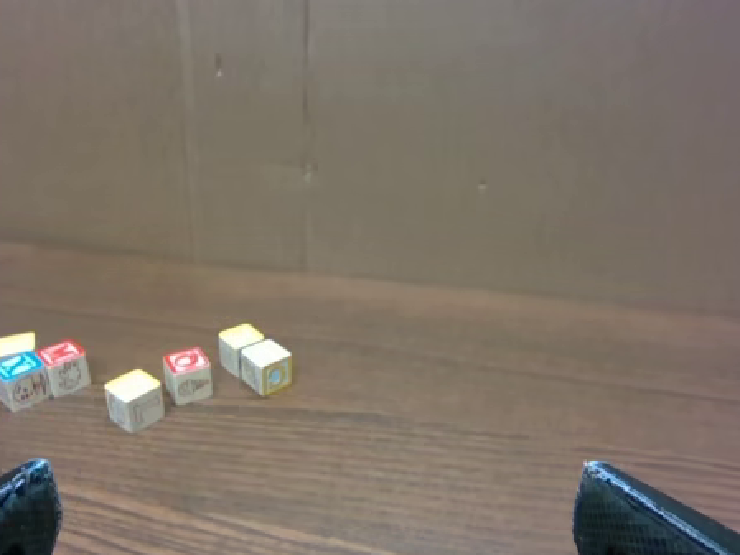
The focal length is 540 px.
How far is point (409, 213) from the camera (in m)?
0.60
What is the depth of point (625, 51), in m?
0.49
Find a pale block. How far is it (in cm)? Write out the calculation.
Location: (132, 397)
Opposite edges: (108, 414), (160, 388)
Span in the image = sqrt((160 - 108)^2 + (414 - 388)^2) = 58 px
Physical span ≈ 4.4 cm
Distance = focal length * physical span / span in the image = 540 * 4.4 / 58 = 41.0 cm
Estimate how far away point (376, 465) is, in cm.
36.0
